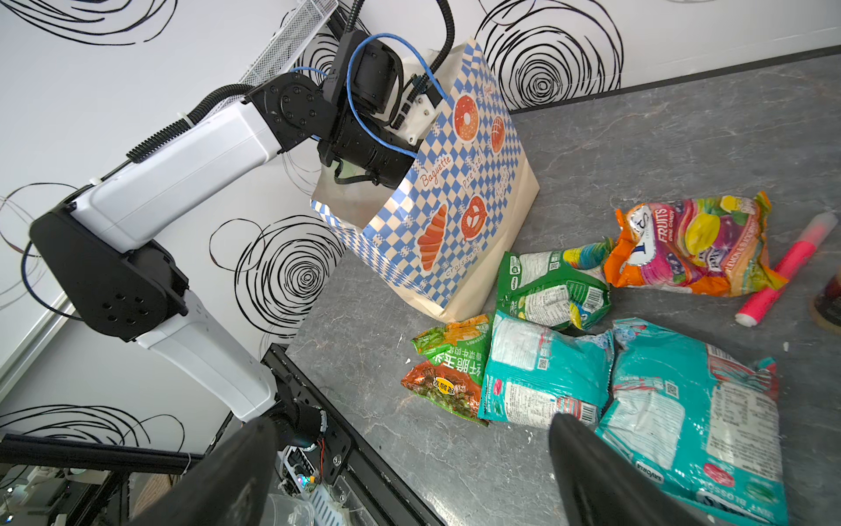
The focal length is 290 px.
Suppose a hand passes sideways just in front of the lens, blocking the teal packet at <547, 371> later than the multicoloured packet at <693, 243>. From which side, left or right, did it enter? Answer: right
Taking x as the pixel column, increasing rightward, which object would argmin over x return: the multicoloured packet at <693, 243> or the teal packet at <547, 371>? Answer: the teal packet
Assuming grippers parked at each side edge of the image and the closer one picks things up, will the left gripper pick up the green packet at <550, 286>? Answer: no
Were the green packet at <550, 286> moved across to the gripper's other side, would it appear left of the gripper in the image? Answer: yes
